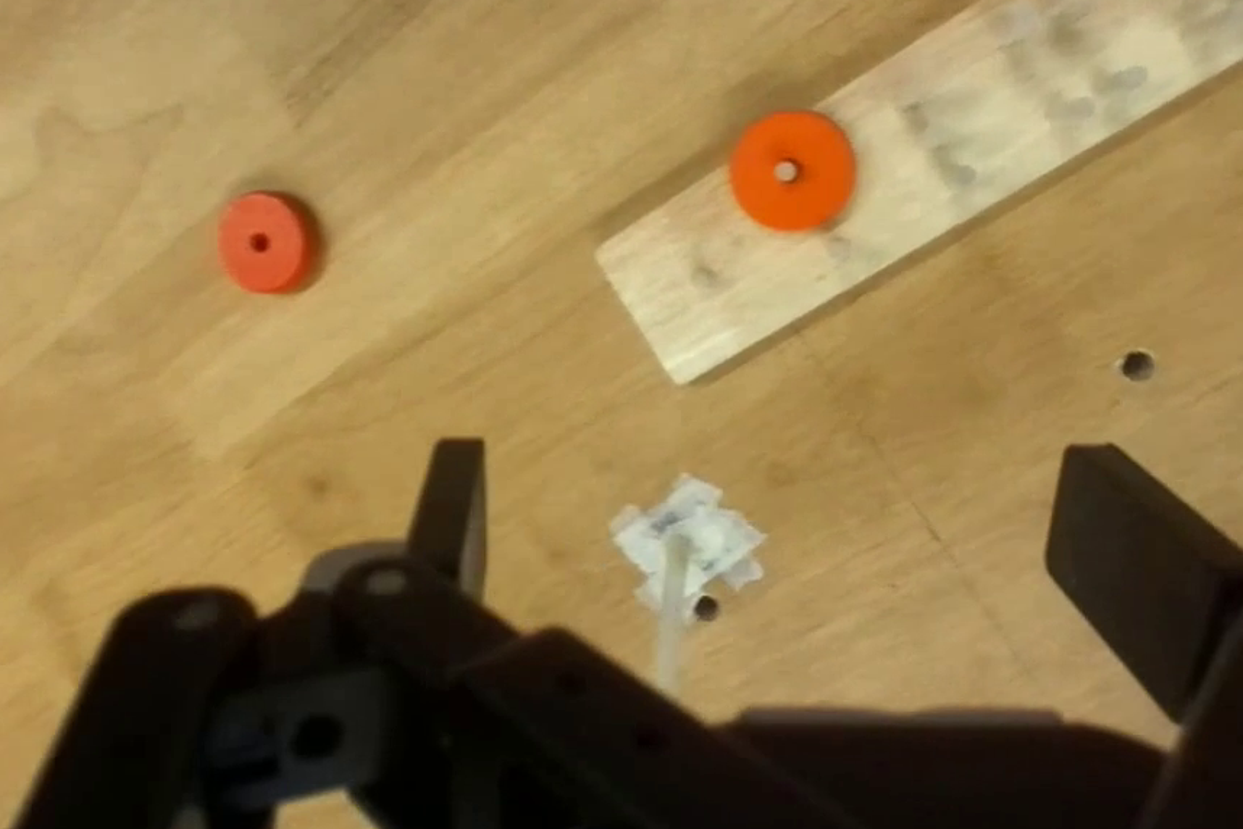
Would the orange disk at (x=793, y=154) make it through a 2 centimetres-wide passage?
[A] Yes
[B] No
B
